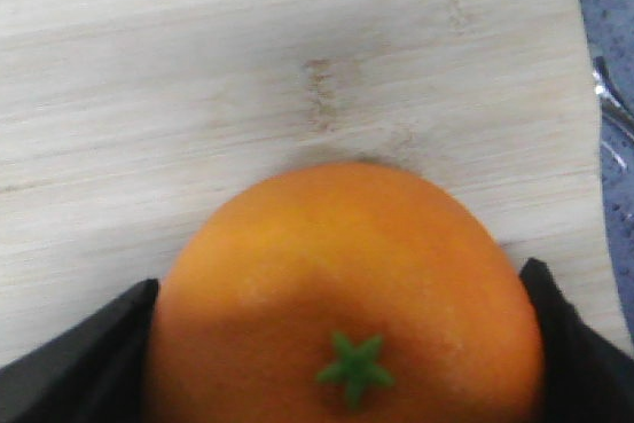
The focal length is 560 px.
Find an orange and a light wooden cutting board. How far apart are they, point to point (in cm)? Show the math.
Orange: pixel (355, 250), depth ~ 8.8 cm
Light wooden cutting board: pixel (156, 81), depth ~ 14.2 cm
Gap in the image plane ~ 6.3 cm
Depth gap = 14.2 - 8.8 = 5.4 cm
Distance = sqrt(gap in the image plane**2 + depth gap**2) = sqrt(6.3**2 + 5.4**2) = 8.3 cm
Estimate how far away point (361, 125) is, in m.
0.143
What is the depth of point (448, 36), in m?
0.146
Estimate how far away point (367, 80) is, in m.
0.144
